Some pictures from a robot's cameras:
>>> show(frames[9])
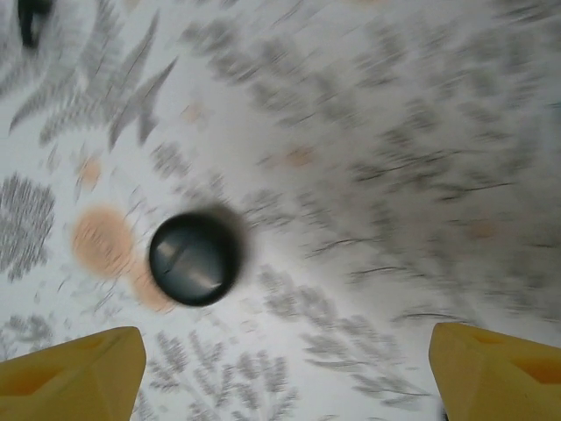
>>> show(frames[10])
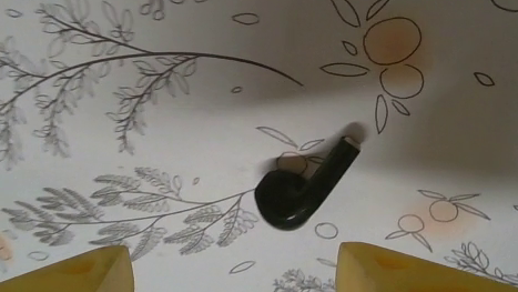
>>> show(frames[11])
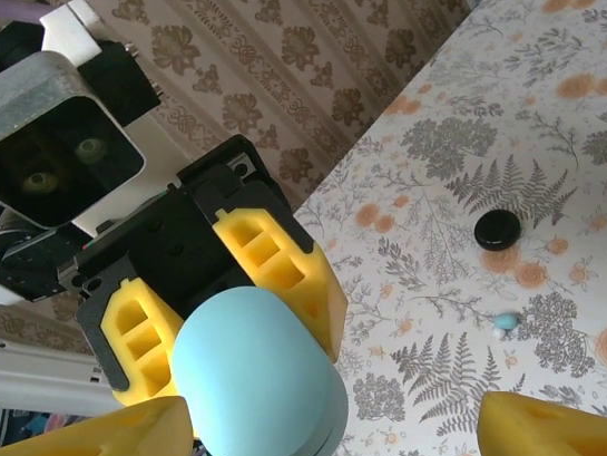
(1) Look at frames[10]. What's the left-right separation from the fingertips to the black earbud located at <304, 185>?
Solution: About 0.02 m right.
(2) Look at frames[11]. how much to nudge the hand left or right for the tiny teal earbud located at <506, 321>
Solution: Approximately 0.17 m right.
